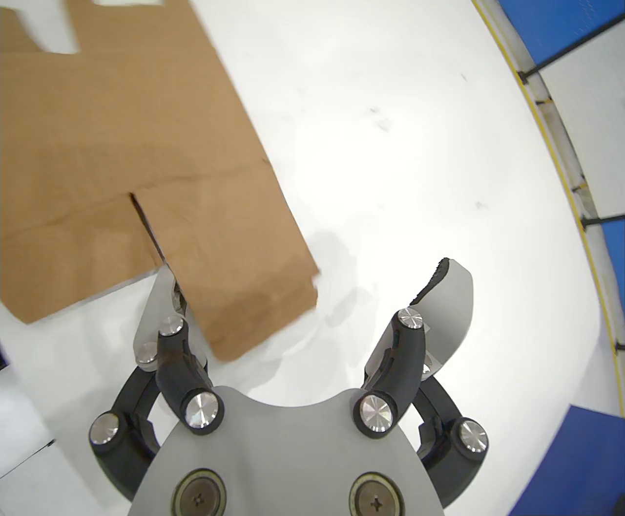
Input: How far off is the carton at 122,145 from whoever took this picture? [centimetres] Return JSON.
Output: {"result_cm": 13.0}
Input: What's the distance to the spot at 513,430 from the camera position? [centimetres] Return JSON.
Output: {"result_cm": 21.4}
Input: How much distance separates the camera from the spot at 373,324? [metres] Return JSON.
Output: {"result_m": 0.175}
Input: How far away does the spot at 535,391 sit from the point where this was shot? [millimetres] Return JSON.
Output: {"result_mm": 237}
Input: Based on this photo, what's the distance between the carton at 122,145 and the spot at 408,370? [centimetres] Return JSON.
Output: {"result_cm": 16.9}
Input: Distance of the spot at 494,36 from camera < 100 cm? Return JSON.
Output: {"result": false}
